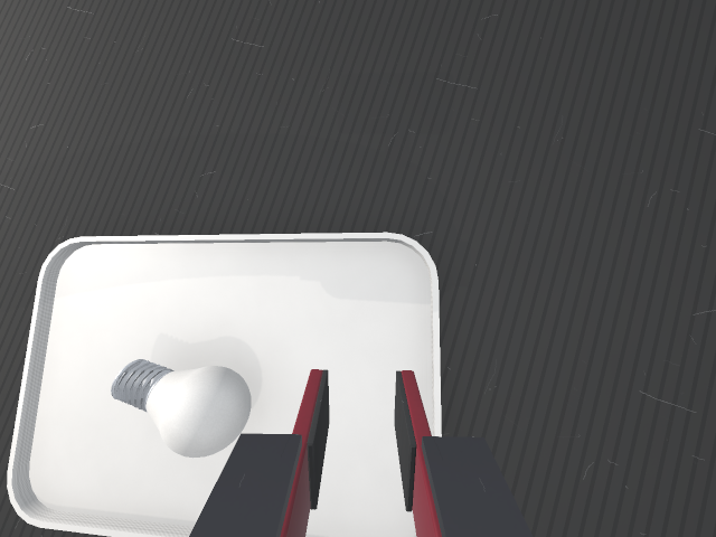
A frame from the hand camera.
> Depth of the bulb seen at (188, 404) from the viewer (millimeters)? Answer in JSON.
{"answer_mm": 152}
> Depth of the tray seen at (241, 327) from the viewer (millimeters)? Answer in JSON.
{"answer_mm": 203}
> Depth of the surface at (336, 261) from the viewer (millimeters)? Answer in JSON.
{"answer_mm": 201}
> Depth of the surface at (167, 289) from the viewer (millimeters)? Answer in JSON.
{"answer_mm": 214}
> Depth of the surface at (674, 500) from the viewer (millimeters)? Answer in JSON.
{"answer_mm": 163}
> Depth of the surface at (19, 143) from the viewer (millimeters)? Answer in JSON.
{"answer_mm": 252}
